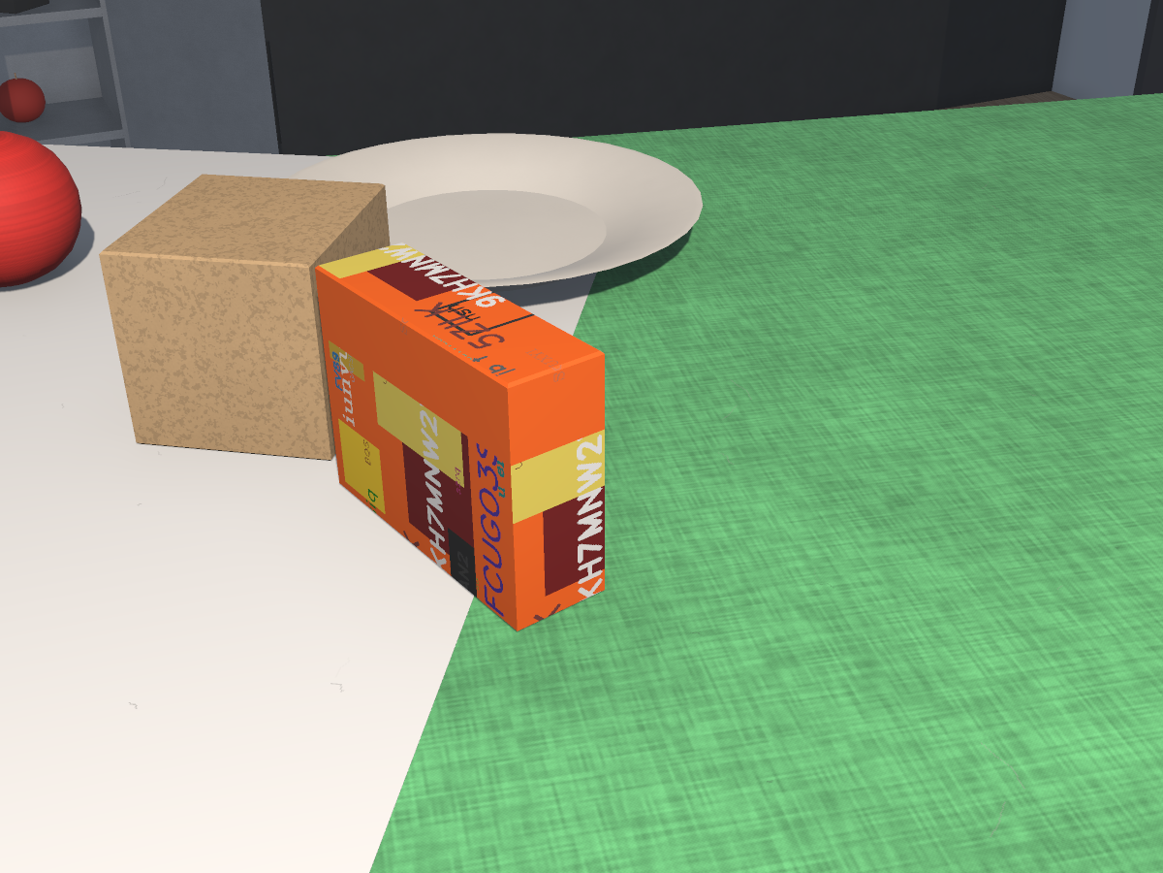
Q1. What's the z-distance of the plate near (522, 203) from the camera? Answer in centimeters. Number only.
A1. 60.8

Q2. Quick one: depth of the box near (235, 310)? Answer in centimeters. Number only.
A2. 39.8

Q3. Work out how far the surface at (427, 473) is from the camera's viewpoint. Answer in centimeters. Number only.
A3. 35.6

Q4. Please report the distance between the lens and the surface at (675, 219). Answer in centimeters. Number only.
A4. 55.5

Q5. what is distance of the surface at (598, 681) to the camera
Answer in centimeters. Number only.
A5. 32.8

